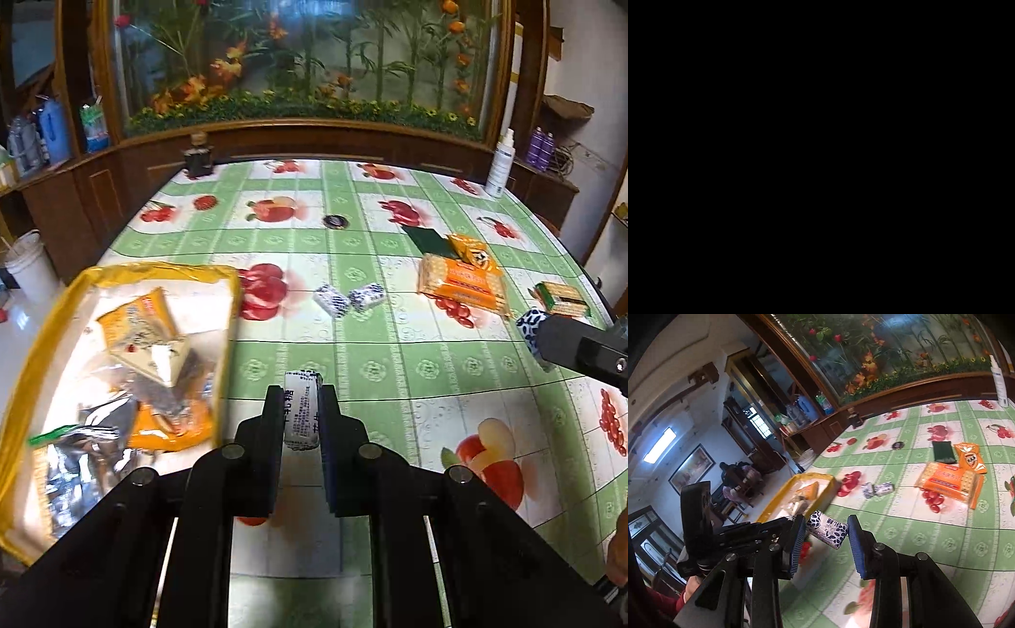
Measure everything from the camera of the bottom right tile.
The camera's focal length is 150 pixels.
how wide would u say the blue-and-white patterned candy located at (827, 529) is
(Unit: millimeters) About 20 mm.
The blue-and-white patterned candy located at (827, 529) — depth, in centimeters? About 11.2 cm.
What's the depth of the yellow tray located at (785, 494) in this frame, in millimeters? About 471 mm.
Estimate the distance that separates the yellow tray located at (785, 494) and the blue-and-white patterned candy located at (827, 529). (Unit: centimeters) About 38.2 cm.
